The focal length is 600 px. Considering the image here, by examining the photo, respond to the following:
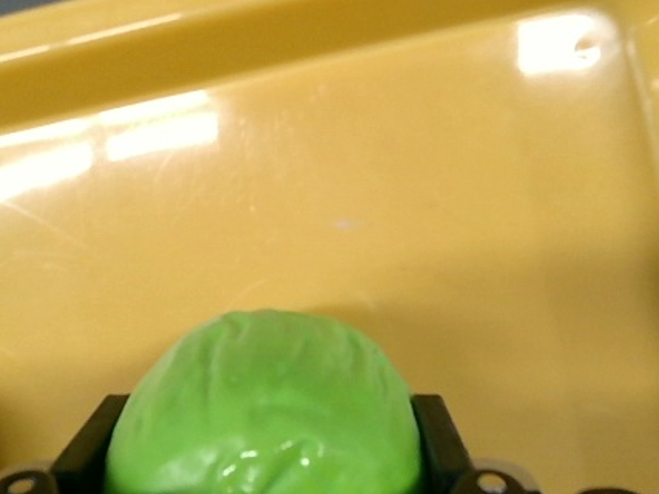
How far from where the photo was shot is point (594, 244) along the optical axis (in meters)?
0.19

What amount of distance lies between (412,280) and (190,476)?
0.10 metres

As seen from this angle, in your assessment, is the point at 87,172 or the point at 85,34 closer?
the point at 85,34

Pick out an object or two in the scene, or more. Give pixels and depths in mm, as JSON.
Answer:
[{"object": "tray floor", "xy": [420, 230], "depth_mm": 191}, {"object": "green apple", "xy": [263, 446], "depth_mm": 112}]

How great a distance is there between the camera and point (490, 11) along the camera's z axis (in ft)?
0.60

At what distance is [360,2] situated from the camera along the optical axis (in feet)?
0.55

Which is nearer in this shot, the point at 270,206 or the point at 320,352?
the point at 320,352

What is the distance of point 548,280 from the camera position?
0.19 metres

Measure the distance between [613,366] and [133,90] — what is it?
17.5cm

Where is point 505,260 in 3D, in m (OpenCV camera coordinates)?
(0.055, 0.004, 0.191)

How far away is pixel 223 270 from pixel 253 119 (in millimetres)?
50

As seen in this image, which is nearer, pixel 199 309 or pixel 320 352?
pixel 320 352

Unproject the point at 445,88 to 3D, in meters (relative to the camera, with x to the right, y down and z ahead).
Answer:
(0.036, -0.050, 0.188)

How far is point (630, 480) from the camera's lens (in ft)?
0.64

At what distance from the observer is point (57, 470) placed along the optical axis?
119 millimetres

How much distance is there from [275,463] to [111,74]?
127 millimetres

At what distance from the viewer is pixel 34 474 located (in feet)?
0.38

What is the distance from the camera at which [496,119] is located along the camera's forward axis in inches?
7.41
